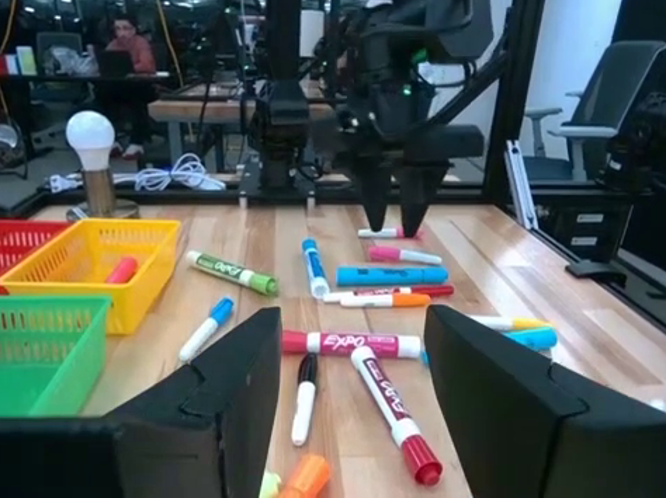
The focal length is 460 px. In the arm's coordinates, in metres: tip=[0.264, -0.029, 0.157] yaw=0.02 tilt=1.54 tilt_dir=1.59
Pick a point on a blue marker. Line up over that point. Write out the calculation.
Blue marker: pixel (351, 275)
Going straight down, the gripper lands: below the picture
Offset right in the picture ≈ 0.026 m
Offset up in the picture ≈ 0.351 m
Picture right, in the arm's axes = (cos(yaw), sin(yaw)) = (cos(0.02), sin(0.02)) = (1.000, 0.020)
Picture up, in the arm's axes = (-sin(yaw), cos(yaw)) = (-0.020, 1.000)
Move = offset right * picture right + offset up * picture up = 0.026 * (1.000, 0.020) + 0.351 * (-0.020, 1.000) = (0.019, 0.352) m
Goal = tip + move = (0.264, -0.029) + (0.019, 0.352) = (0.283, 0.323) m
Distance to move = sqrt(0.019^2 + 0.352^2) = 0.353 m
Lined up to begin with (within 0.02 m)? 0.353 >= 0.02, so no
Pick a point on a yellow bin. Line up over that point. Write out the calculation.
Yellow bin: pixel (68, 267)
Going straight down, the gripper lands: below the picture
Offset right in the picture ≈ -0.265 m
Offset up in the picture ≈ 0.329 m
Picture right, in the arm's axes = (cos(yaw), sin(yaw)) = (cos(0.02), sin(0.02)) = (1.000, 0.020)
Picture up, in the arm's axes = (-sin(yaw), cos(yaw)) = (-0.020, 1.000)
Move = offset right * picture right + offset up * picture up = -0.265 * (1.000, 0.020) + 0.329 * (-0.020, 1.000) = (-0.272, 0.324) m
Goal = tip + move = (0.264, -0.029) + (-0.272, 0.324) = (-0.008, 0.295) m
Distance to move = sqrt((-0.272)^2 + 0.324^2) = 0.423 m
Lined up to begin with (within 0.02 m)? 0.423 >= 0.02, so no
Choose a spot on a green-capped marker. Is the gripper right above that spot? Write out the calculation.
Green-capped marker: pixel (221, 268)
Going straight down, the gripper lands: below the picture
Offset right in the picture ≈ -0.116 m
Offset up in the picture ≈ 0.358 m
Picture right, in the arm's axes = (cos(yaw), sin(yaw)) = (cos(0.02), sin(0.02)) = (1.000, 0.020)
Picture up, in the arm's axes = (-sin(yaw), cos(yaw)) = (-0.020, 1.000)
Move = offset right * picture right + offset up * picture up = -0.116 * (1.000, 0.020) + 0.358 * (-0.020, 1.000) = (-0.123, 0.356) m
Goal = tip + move = (0.264, -0.029) + (-0.123, 0.356) = (0.141, 0.327) m
Distance to move = sqrt((-0.123)^2 + 0.356^2) = 0.377 m
Lined up (within 0.02 m)? 0.377 >= 0.02, so no
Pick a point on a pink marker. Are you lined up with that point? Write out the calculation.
Pink marker: pixel (380, 253)
Going straight down, the gripper lands: below the picture
Offset right in the picture ≈ 0.064 m
Offset up in the picture ≈ 0.419 m
Picture right, in the arm's axes = (cos(yaw), sin(yaw)) = (cos(0.02), sin(0.02)) = (1.000, 0.020)
Picture up, in the arm's axes = (-sin(yaw), cos(yaw)) = (-0.020, 1.000)
Move = offset right * picture right + offset up * picture up = 0.064 * (1.000, 0.020) + 0.419 * (-0.020, 1.000) = (0.056, 0.420) m
Goal = tip + move = (0.264, -0.029) + (0.056, 0.420) = (0.320, 0.391) m
Distance to move = sqrt(0.056^2 + 0.420^2) = 0.424 m
Lined up (within 0.02 m)? 0.424 >= 0.02, so no
